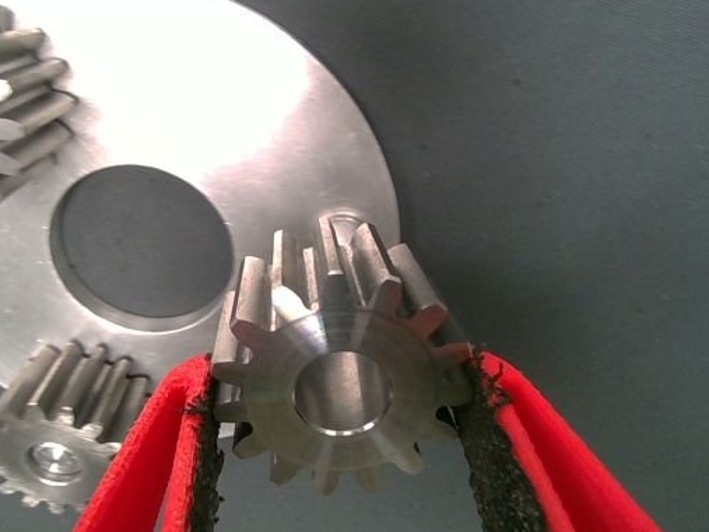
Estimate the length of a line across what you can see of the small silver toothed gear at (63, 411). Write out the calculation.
Real span: about 4.4 cm
Opposite edges: (18, 492), (101, 346)
Span in the image = sqrt((101 - 18)^2 + (492 - 346)^2) = 168 px
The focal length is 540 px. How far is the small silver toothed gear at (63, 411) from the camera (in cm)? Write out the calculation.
Depth = focal length * real span / span in the image = 540 * 4.4 / 168 = 14.1 cm
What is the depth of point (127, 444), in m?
0.072
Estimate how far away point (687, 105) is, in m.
0.130
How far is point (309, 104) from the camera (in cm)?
12.7
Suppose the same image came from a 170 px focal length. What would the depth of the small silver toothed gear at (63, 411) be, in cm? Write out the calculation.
Depth = focal length * real span / span in the image = 170 * 4.4 / 168 = 4.5 cm
